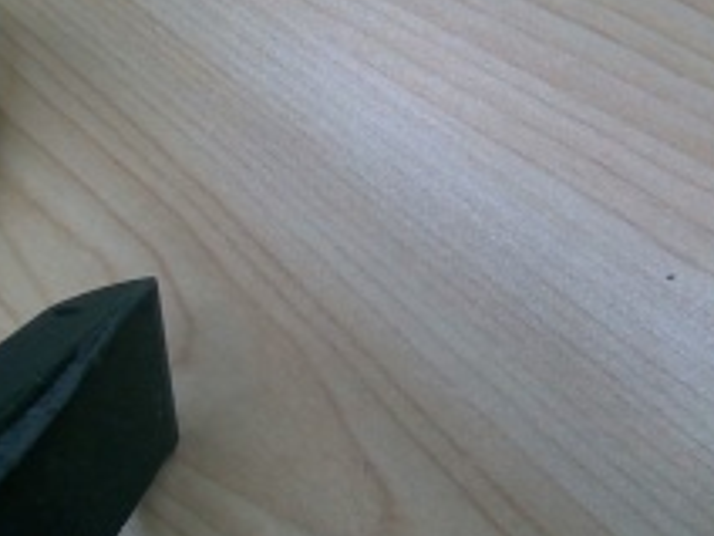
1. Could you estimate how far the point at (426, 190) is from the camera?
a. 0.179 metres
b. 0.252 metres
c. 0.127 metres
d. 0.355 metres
c.
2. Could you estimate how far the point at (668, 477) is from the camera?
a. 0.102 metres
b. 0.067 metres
a.
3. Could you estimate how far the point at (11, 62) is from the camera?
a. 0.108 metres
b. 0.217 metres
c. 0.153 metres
c.
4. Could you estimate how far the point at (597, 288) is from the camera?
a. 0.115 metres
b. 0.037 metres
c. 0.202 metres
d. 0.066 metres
a.
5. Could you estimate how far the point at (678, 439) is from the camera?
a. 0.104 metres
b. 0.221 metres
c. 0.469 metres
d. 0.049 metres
a.
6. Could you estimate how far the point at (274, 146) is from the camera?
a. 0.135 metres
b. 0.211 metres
a.
